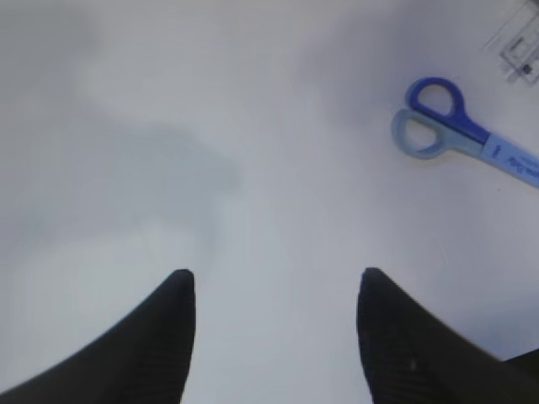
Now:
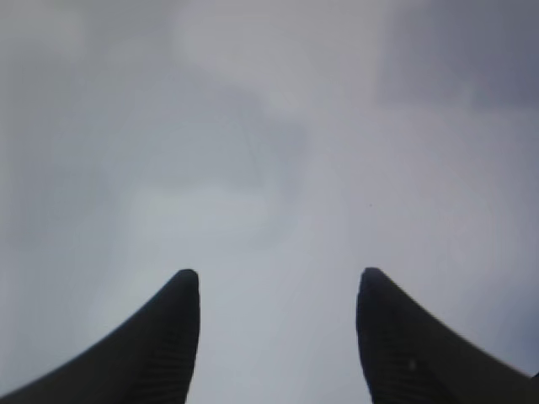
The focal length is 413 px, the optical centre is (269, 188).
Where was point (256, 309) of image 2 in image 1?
hidden
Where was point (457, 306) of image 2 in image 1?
[348, 343]
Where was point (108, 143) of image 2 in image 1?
out of view
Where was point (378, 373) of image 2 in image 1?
on the gripper
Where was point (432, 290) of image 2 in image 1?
[323, 331]
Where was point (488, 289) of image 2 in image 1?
hidden
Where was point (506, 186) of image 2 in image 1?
[372, 225]
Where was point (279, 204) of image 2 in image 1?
[168, 267]
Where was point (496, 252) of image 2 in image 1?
hidden
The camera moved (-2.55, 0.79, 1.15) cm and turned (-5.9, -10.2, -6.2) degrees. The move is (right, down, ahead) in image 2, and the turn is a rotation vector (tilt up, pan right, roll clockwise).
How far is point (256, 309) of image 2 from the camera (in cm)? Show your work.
In image 1: hidden, so can't triangulate
Estimated depth ~ 26.9 cm
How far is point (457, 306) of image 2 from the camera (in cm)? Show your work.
In image 1: (348, 343)
Lens distortion: small
Corrected for the turn = (348, 343) rotated by (5.9, 10.2, 6.2) degrees = (408, 314)
Shift in x = 408 - 457 = -49 px
Pixels from centre = 408 - 269 = 139 px
Depth = (focal length * move right - pixels from centre * move ahead) / shift = (413 * (-2.55) - 139 * 1.15) / (-49) = (-1053.15 - 159.85) / (-49) = -1213 / (-49) = 24.8 cm
